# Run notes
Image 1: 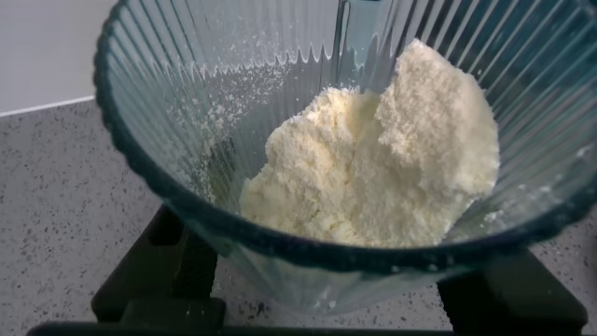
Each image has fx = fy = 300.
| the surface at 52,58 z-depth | 0.266 m. |
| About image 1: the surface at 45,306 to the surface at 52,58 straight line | 0.207 m. |
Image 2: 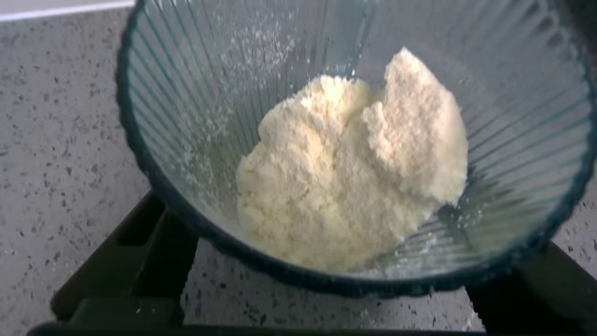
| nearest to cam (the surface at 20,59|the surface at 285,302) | The surface at 285,302. |
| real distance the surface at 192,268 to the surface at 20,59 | 0.171 m. |
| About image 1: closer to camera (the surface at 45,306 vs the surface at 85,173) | The surface at 45,306. |
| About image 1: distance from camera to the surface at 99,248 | 0.233 m. |
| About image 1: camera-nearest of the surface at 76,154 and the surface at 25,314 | The surface at 25,314. |
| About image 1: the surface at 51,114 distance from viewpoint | 0.298 m. |
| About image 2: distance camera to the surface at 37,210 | 0.147 m. |
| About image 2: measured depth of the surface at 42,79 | 0.178 m. |
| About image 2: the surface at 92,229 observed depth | 0.145 m. |
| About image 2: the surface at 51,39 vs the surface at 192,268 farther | The surface at 51,39. |
